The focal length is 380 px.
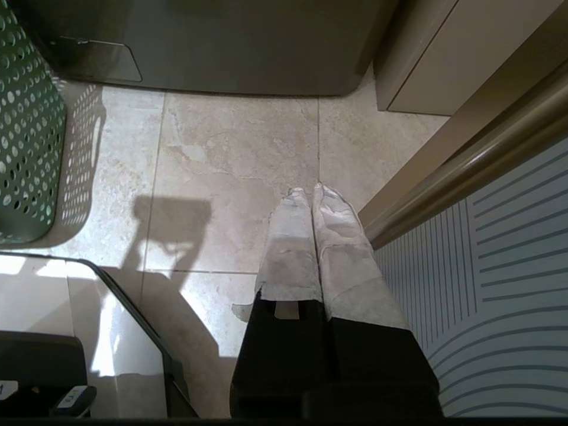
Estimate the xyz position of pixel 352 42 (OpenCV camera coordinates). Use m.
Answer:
(0.122, -0.306, 0.680)

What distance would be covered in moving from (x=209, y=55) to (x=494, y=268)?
61.0 centimetres

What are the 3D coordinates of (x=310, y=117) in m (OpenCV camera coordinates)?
(0.059, -0.213, 0.843)

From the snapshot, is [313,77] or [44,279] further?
[313,77]

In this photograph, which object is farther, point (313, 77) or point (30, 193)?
point (313, 77)

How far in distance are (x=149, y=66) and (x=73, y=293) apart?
474mm

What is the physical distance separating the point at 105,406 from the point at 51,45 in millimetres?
640

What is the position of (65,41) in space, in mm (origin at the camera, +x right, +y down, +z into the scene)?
(-401, -315, 681)

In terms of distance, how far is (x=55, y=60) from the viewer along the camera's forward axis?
0.74 m

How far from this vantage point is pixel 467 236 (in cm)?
32.7

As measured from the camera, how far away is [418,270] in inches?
16.49

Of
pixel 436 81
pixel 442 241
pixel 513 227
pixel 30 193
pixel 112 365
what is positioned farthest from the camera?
pixel 436 81

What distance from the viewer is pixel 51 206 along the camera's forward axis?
703mm

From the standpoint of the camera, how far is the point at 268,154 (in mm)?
810

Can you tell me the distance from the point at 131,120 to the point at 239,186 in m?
0.27

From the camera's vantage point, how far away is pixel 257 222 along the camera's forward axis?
76.9 cm

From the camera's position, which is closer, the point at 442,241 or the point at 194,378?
the point at 442,241

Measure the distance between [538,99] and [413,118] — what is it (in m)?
0.76

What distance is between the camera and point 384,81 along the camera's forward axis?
81.4cm

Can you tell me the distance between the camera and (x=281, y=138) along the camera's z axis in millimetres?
822

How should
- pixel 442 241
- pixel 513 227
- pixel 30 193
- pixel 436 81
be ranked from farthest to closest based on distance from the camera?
pixel 436 81 > pixel 30 193 > pixel 442 241 > pixel 513 227

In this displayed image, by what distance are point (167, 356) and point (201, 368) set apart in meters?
0.25

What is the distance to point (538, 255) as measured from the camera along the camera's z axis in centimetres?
24.6
